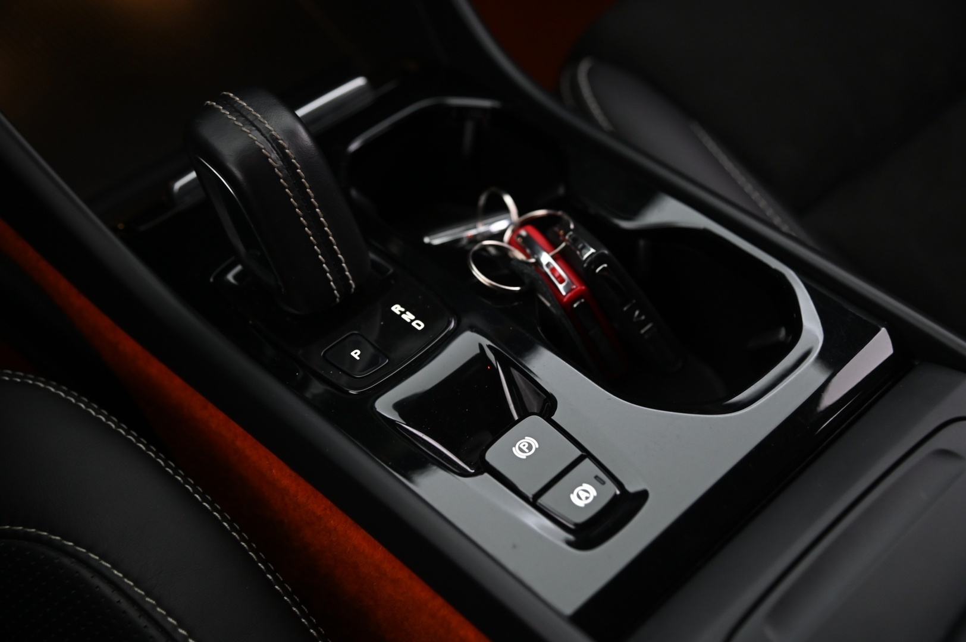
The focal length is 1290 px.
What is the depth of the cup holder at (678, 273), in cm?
55.7
